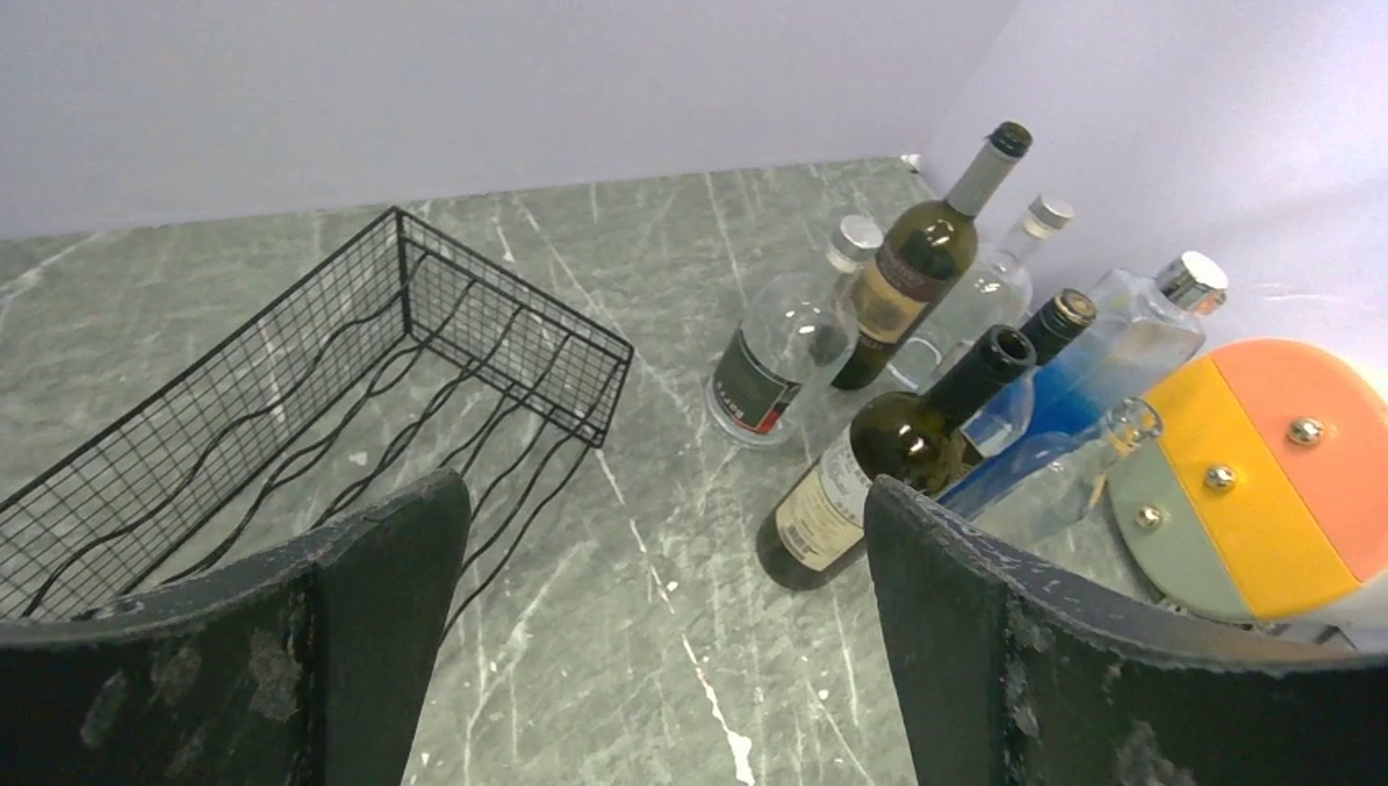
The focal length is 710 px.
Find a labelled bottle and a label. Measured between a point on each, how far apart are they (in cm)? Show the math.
Labelled bottle: pixel (788, 351), depth ≈ 55.1 cm
Label: pixel (753, 393), depth ≈ 58.4 cm
Offset across the image ≈ 4.1 cm
Depth offset = 58.4 - 55.1 = 3.3 cm
Total distance = √(offset across the image² + depth offset²) = √(4.1² + 3.3²) = 5.3 cm
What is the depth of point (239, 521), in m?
0.490
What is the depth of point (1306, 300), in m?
0.689
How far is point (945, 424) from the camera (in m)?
0.417
